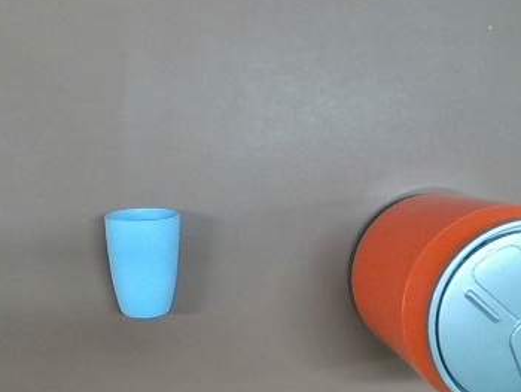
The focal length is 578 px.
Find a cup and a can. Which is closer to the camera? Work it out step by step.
Cup: at (143, 264), depth ≈ 57.5 cm
Can: at (490, 301), depth ≈ 44.9 cm
Comparison: 44.9 < 57.5
Answer: can
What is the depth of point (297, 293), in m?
0.653
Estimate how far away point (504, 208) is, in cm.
47.8
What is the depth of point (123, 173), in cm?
63.5
